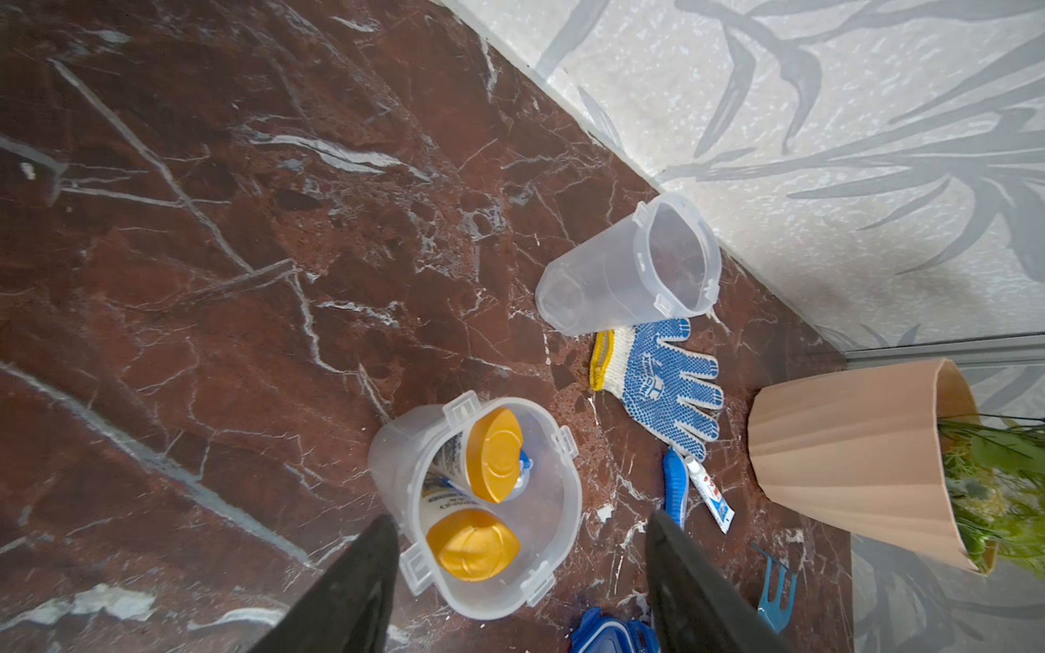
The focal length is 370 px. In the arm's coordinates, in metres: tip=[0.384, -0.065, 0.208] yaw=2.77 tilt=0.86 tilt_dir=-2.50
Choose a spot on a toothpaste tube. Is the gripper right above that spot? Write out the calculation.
Toothpaste tube: pixel (713, 497)
Going straight down, the gripper lands at: (377, 462)
Gap right in the image ≈ 0.374 m
Gap up in the image ≈ -0.058 m
Image right, in the arm's axes = (cos(yaw), sin(yaw)) = (cos(2.77), sin(2.77)) = (-0.932, 0.363)
Image up, in the arm's axes = (-sin(yaw), cos(yaw)) = (-0.363, -0.932)
Move = gap right × image right + gap up × image up = 0.374 × (-0.932, 0.363) + (-0.058) × (-0.363, -0.932) = (-0.328, 0.190) m
Target = tip + move = (0.384, -0.065) + (-0.328, 0.190) = (0.056, 0.125) m
Length of the move = √((-0.328)² + 0.190²) = 0.379 m
Lined up (within 0.02 m)? 0.379 ≥ 0.02, so no
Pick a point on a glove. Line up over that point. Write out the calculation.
Glove: pixel (647, 373)
Going straight down, the gripper lands at: (377, 462)
Gap right in the image ≈ 0.279 m
Gap up in the image ≈ 0.071 m
Image right, in the arm's axes = (cos(yaw), sin(yaw)) = (cos(2.77), sin(2.77)) = (-0.932, 0.363)
Image up, in the arm's axes = (-sin(yaw), cos(yaw)) = (-0.363, -0.932)
Move = gap right × image right + gap up × image up = 0.279 × (-0.932, 0.363) + 0.071 × (-0.363, -0.932) = (-0.286, 0.035) m
Target = tip + move = (0.384, -0.065) + (-0.286, 0.035) = (0.098, -0.030) m
Length of the move = √((-0.286)² + 0.035²) = 0.288 m
Lined up to begin with (within 0.02 m)? 0.288 ≥ 0.02, so no
